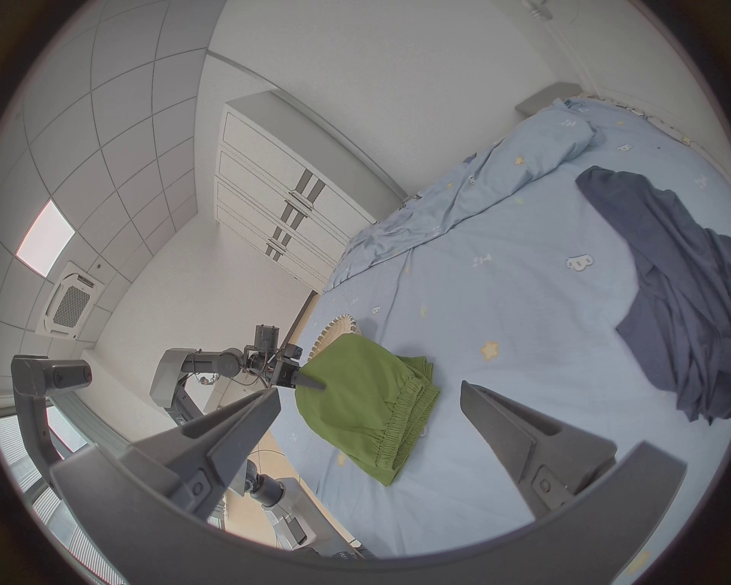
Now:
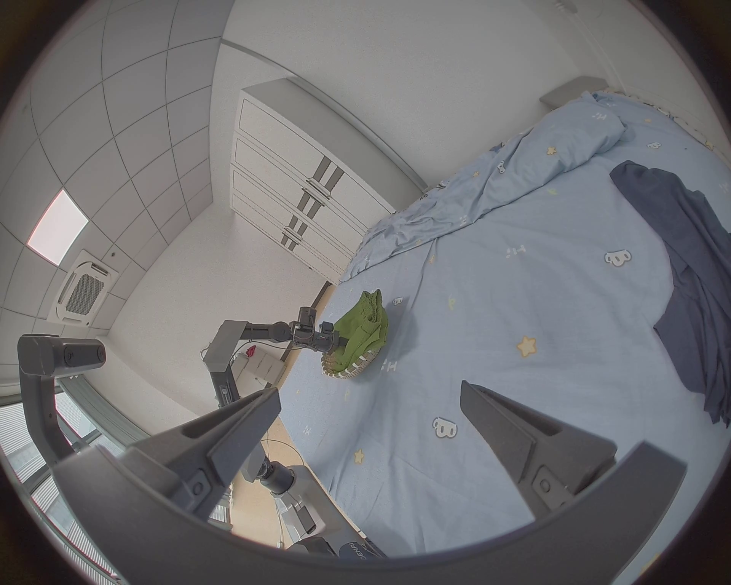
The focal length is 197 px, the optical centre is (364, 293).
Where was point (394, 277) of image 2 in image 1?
[373, 287]
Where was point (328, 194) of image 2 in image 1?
[311, 206]
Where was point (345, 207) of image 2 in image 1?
[327, 218]
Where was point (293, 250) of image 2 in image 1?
[278, 260]
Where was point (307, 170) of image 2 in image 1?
[290, 183]
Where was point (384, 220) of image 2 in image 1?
[365, 230]
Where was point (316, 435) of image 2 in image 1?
[302, 441]
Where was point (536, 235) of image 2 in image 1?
[502, 243]
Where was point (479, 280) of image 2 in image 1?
[448, 288]
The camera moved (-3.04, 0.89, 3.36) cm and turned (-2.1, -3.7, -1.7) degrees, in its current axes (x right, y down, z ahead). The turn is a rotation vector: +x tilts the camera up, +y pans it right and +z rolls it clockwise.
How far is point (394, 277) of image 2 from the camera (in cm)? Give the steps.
In image 1: (373, 287)
Lens distortion: small
Without the rotation = (373, 287) rotated by (2.1, 3.7, 1.7) degrees = (386, 280)
Disparity in x = 386 - 394 = -8 px, too small to triangulate
Depth by eye ≈ 82.2 cm
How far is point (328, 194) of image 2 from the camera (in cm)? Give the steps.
In image 1: (311, 206)
Lens distortion: small
Without the rotation = (311, 206) rotated by (2.1, 3.7, 1.7) degrees = (326, 197)
Disparity in y = 197 - 194 = 3 px, too small to triangulate
Depth by eye ≈ 148.4 cm
